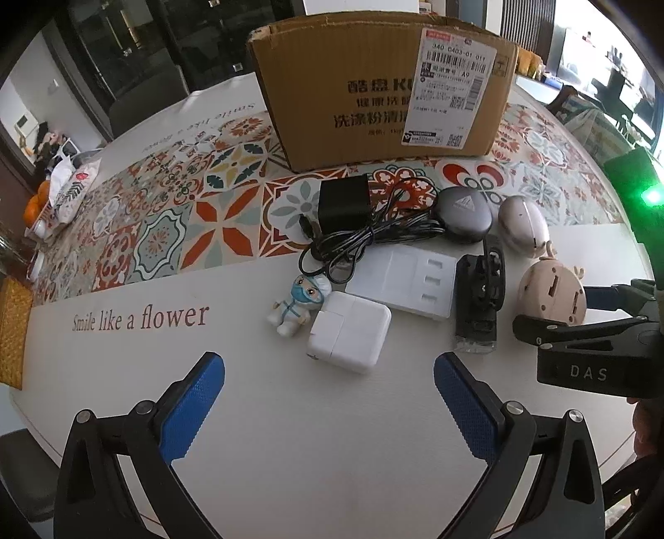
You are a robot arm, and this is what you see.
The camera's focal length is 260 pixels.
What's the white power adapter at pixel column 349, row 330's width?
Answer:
About 44 mm.
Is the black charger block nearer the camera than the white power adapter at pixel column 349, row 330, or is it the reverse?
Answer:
The white power adapter.
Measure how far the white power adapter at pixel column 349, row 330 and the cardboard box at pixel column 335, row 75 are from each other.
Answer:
About 190 mm.
